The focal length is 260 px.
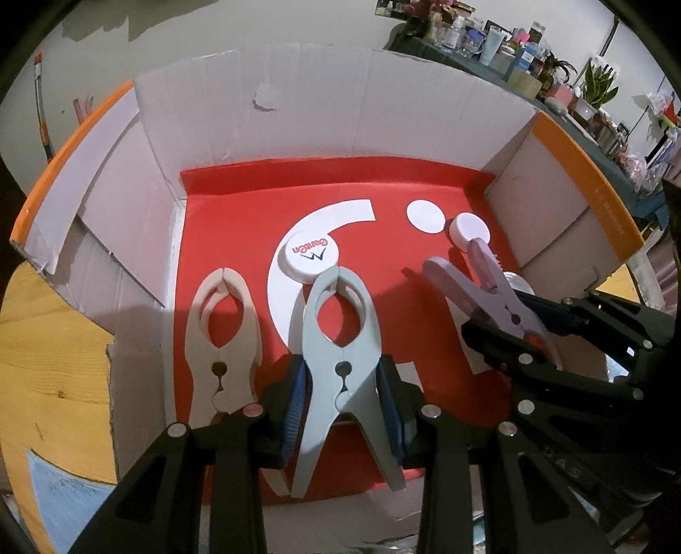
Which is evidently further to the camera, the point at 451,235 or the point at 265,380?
the point at 451,235

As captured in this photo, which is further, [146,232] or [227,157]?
[227,157]

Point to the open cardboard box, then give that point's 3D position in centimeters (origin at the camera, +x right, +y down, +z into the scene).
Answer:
(362, 111), at (1.3, -11.4, 13.2)

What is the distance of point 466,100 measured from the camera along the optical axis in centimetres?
12.3

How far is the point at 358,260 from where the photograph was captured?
16.2cm

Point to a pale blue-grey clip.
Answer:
(341, 341)

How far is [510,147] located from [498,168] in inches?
1.00

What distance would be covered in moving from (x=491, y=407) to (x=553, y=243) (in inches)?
5.04

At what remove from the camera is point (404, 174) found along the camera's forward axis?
0.602 ft

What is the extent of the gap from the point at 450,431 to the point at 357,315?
3.52 inches

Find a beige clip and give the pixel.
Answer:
(224,337)

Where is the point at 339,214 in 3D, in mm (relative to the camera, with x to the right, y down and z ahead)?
(-1, -56, 174)

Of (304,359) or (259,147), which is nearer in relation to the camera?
(304,359)

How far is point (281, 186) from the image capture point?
173 millimetres

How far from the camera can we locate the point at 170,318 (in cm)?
13.2

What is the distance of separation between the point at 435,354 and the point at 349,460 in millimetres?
76

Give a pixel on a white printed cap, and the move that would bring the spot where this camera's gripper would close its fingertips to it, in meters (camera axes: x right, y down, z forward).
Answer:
(310, 256), offset (-0.017, -0.056, 0.012)

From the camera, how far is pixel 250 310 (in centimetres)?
11.9

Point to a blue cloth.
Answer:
[64, 503]

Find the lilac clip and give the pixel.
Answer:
(502,304)

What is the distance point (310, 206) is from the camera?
17.3cm

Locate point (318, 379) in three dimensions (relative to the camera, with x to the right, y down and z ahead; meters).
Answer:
(-0.010, 0.036, 0.108)

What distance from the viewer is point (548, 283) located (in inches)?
6.10
